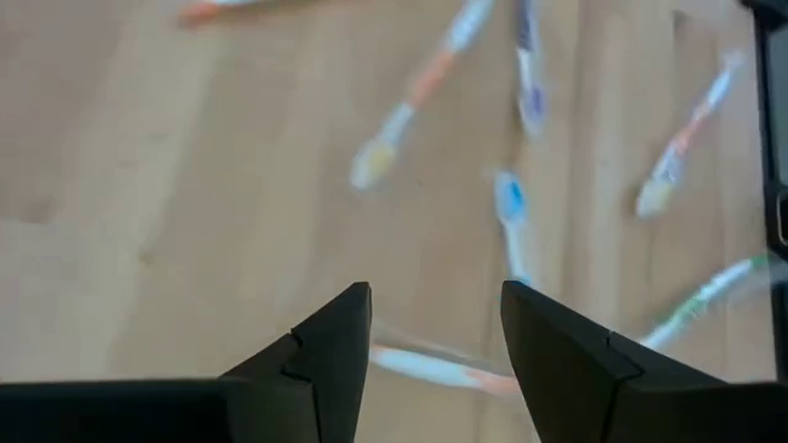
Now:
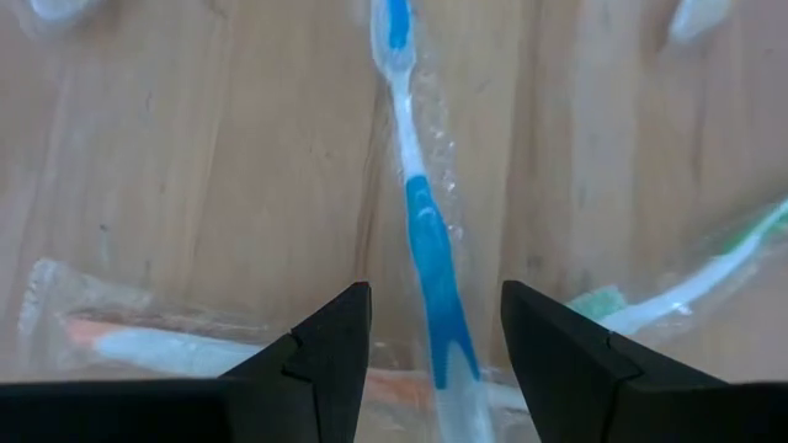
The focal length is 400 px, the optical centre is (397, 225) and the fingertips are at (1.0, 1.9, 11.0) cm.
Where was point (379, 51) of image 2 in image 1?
[502, 211]
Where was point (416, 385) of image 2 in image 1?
[513, 384]
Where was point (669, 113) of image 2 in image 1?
[636, 253]
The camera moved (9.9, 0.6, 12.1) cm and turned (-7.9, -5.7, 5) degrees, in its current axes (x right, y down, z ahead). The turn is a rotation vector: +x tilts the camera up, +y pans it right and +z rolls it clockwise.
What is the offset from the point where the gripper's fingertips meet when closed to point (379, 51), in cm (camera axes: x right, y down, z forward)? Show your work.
Same point in image 1: (502, 211)
Lens distortion: small
Without the rotation = (502, 211) rotated by (7.9, 5.7, -5) degrees = (544, 142)
Parallax in x = 544 − 379 = 165 px
Pixels from centre = 544 − 397 = 147 px
Depth = (focal length × move right − pixels from centre × move ahead) ÷ parallax = (400 × 9.9 − 147 × 12.1) ÷ 165 = (3960 − 1778.7) ÷ 165 = 2181.3 ÷ 165 = 13.2 cm
Right of the camera = (x − centre x) × depth ÷ focal length = (379 − 397) × 13.2 ÷ 400 = -0.6 cm
Down from the camera = (y − centre y) × depth ÷ focal length = (51 − 225) × 13.2 ÷ 400 = -5.7 cm
Offset = (right, down, depth) − fingertips = (-0.6, -5.7, 13.2) − (1.0, 1.9, 11.0) = (-1.6, -7.6, 2.2) cm
Between the fingers? no
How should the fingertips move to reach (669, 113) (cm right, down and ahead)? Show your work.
Same point in image 1: (636, 253)
Lens distortion: small
Without the rotation = (636, 253) rotated by (7.9, 5.7, -5) degrees = (694, 173)
Parallax in y = 173 − 113 = 60 px
Pixels from centre = 173 − 225 = -52 px
Depth = (focal length × move down − pixels from centre × move ahead) ÷ parallax = (400 × 0.6 − (-52) × 12.1) ÷ 60 = (240 − (-629.2)) ÷ 60 = 869.2 ÷ 60 = 14.5 cm
Right of the camera = (x − centre x) × depth ÷ focal length = (669 − 397) × 14.5 ÷ 400 = 9.9 cm
Down from the camera = (y − centre y) × depth ÷ focal length = (113 − 225) × 14.5 ÷ 400 = -4.1 cm
Offset = (right, down, depth) − fingertips = (9.9, -4.1, 14.5) − (1.0, 1.9, 11.0) = (8.9, -6.0, 3.5) cm
Between the fingers? no
